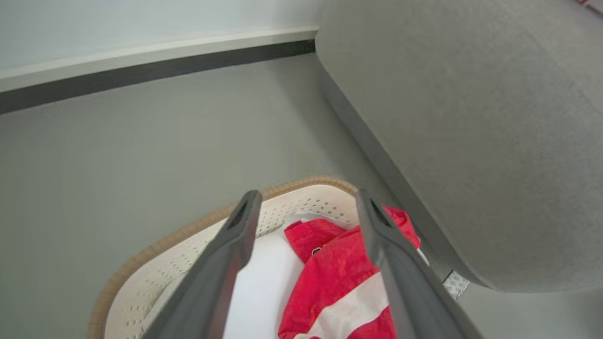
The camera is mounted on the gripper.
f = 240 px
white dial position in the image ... White dial not visible.
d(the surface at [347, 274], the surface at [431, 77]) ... 27 centimetres.
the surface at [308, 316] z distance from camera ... 26 centimetres.
